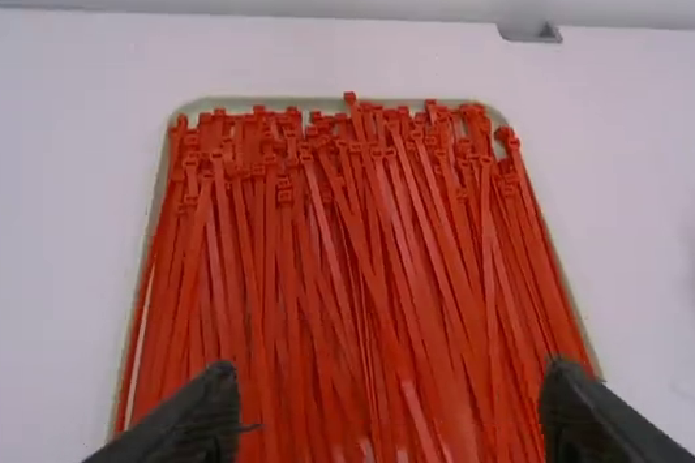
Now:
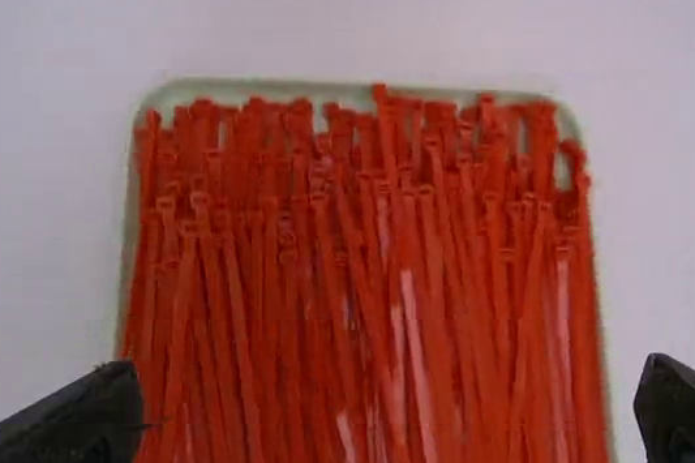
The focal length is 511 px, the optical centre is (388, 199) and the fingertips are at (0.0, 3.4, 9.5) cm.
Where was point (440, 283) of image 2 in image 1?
[408, 210]
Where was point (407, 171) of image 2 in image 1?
[375, 146]
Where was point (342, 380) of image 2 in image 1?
[331, 281]
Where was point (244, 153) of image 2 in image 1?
[249, 138]
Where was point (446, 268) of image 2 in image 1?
[412, 199]
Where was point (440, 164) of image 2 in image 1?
[399, 137]
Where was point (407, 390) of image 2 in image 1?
[389, 284]
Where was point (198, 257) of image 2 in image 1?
[214, 193]
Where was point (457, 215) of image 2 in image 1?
[416, 166]
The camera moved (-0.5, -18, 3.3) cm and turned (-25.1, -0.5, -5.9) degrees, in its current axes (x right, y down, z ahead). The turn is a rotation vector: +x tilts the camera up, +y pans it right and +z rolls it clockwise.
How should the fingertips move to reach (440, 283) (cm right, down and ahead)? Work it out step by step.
Same point in image 1: (408, 210)
Lens distortion: small
Corrected for the turn = (408, 210) rotated by (25.1, 0.5, 5.9) degrees = (426, -24)
Disparity in y = -24 - 283 = -307 px
Pixels from centre = -24 - 199 = -223 px
Depth = (focal length × move down - pixels from centre × move ahead) / disparity = (511 × (-18) - (-223) × 3.3) / (-307) = (-9198 - (-735.9)) / (-307) = -8462.1 / (-307) = 27.6 cm
Right of the camera = (x - centre x) × depth / focal length = (440 - 388) × 27.6 / 511 = 2.8 cm
Down from the camera = (y - centre y) × depth / focal length = (283 - 199) × 27.6 / 511 = 4.5 cm
From the fingertips = (right, down, depth) - fingertips = (2.8, 4.5, 27.6) - (0.0, 3.4, 9.5) = (2.8, 1.1, 18.1) cm
Would closing now pinch that exact spot? no
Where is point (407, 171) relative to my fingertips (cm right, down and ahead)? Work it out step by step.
Same point in image 1: (375, 146)
Lens distortion: small
Corrected for the turn = (375, 146) rotated by (25.1, 0.5, 5.9) degrees = (397, -109)
Disparity in y = -109 - 171 = -280 px
Pixels from centre = -109 - 199 = -308 px
Depth = (focal length × move down - pixels from centre × move ahead) / disparity = (511 × (-18) - (-308) × 3.3) / (-280) = (-9198 - (-1016.4)) / (-280) = -8181.6 / (-280) = 29.2 cm
Right of the camera = (x - centre x) × depth / focal length = (407 - 388) × 29.2 / 511 = 1.1 cm
Down from the camera = (y - centre y) × depth / focal length = (171 - 199) × 29.2 / 511 = -1.6 cm
From the fingertips = (right, down, depth) - fingertips = (1.1, -1.6, 29.2) - (0.0, 3.4, 9.5) = (1.1, -5.0, 19.7) cm
Would closing now pinch that exact spot? no
